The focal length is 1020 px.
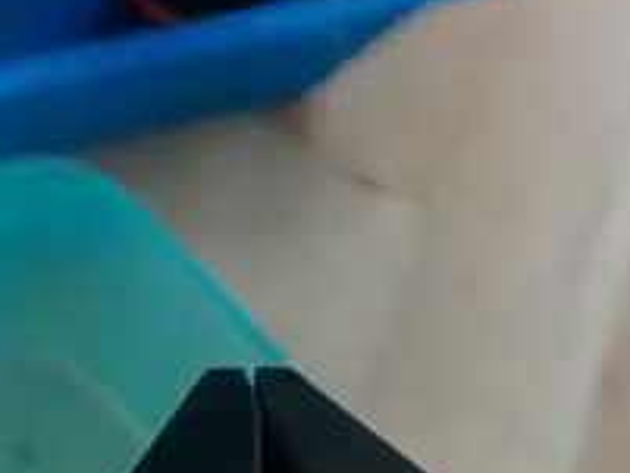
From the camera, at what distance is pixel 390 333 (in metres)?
0.21

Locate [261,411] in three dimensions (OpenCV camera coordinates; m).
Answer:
(-0.005, 0.016, 0.093)

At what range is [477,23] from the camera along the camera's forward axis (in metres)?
0.24

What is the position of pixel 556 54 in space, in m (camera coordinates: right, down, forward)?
(0.054, -0.042, 0.246)

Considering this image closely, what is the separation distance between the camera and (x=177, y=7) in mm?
175

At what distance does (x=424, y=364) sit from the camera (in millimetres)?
210

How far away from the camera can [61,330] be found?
18.7 centimetres

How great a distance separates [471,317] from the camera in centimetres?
21.6

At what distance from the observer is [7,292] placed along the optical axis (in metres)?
0.19

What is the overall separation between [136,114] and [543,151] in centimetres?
9.7

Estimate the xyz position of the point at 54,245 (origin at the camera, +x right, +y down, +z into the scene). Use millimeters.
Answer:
(-50, 2, 191)

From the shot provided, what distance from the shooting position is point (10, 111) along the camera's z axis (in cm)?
15.4

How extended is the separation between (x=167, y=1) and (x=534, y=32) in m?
0.10

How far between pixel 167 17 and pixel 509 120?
9.1 centimetres

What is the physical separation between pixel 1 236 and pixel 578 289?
0.398 ft

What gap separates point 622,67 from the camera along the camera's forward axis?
250 mm
